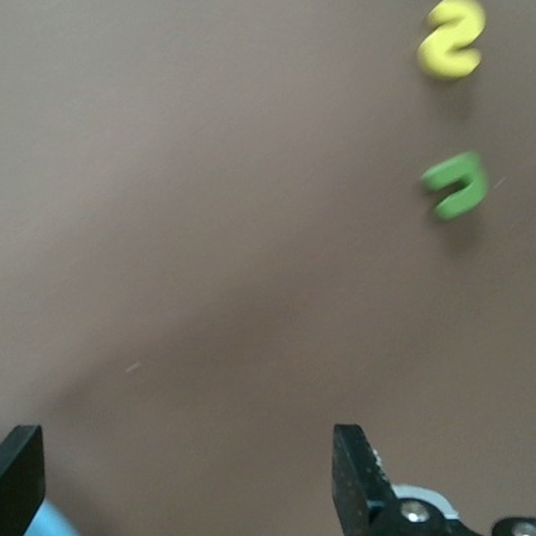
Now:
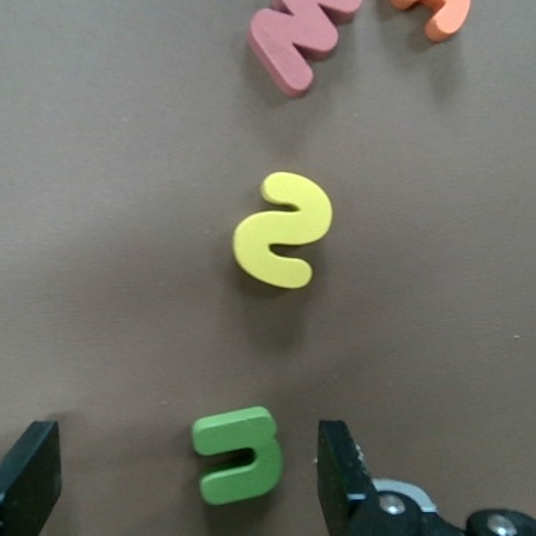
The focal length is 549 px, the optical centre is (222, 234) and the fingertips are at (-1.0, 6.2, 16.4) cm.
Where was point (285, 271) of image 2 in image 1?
[460, 64]
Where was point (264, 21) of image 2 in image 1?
out of view
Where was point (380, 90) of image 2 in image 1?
out of view
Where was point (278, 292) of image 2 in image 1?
[455, 81]
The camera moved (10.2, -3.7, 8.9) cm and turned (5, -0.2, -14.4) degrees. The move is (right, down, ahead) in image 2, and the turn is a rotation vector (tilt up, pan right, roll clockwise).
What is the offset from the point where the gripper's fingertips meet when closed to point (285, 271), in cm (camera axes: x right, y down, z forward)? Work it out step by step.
In image 1: (460, 64)
Lens distortion: small
Corrected for the turn = (460, 64) rotated by (-5, 0.2, 14.4) degrees = (486, 178)
Disparity in x = 486 - 285 = 201 px
Pixels from centre = 486 - 222 = 264 px
Depth = (focal length * move right - pixels from centre * move ahead) / disparity = (549 * 10.2 - 264 * 8.9) / 201 = (5599.8 - 2349.6) / 201 = 3250.2 / 201 = 16.2 cm
Right of the camera = (x - centre x) * depth / focal length = (285 - 222) * 16.2 / 549 = 1.9 cm
Down from the camera = (y - centre y) * depth / focal length = (271 - 234) * 16.2 / 549 = 1.1 cm
Offset = (right, down, depth) - fingertips = (1.9, 1.1, 16.2) - (-1.0, 6.2, 16.4) = (2.9, -5.1, -0.2) cm
If I closed now, would that point be between the fingertips? no
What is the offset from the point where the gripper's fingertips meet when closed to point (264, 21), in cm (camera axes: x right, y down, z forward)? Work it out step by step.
In image 1: out of view, so can't triangulate
Depth by eye: about 15.4 cm
Right of the camera = (x - centre x) * depth / focal length = (264 - 222) * 15.4 / 549 = 1.2 cm
Down from the camera = (y - centre y) * depth / focal length = (21 - 234) * 15.4 / 549 = -6.0 cm
Offset = (right, down, depth) - fingertips = (1.2, -6.0, 15.4) - (-1.0, 6.2, 16.4) = (2.2, -12.2, -1.0) cm
If I closed now, would that point be between the fingertips? no
